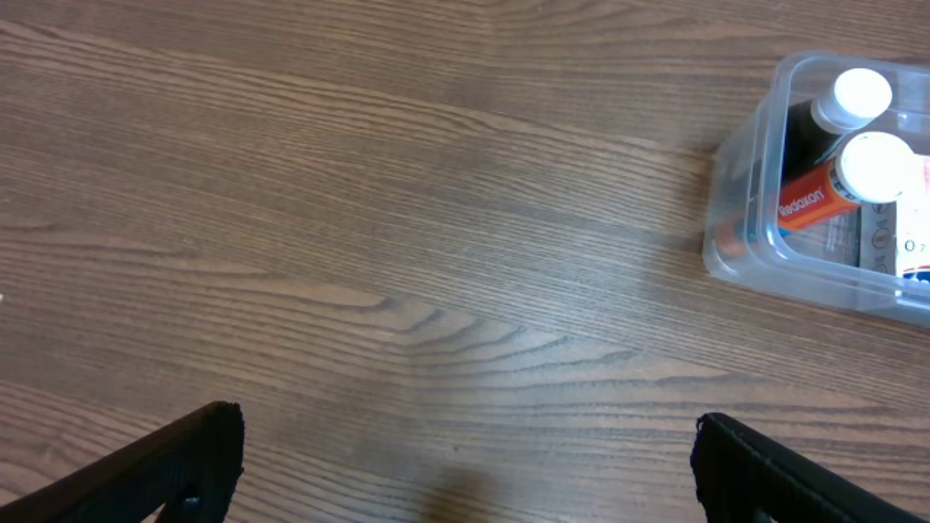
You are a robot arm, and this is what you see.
[request] Relative to the gripper, where exactly is the white ribbed cap at pixel (850, 103): left/right, above/below, ahead/behind?
[reply] 204 millimetres to the right / 39 millimetres up / 191 millimetres forward
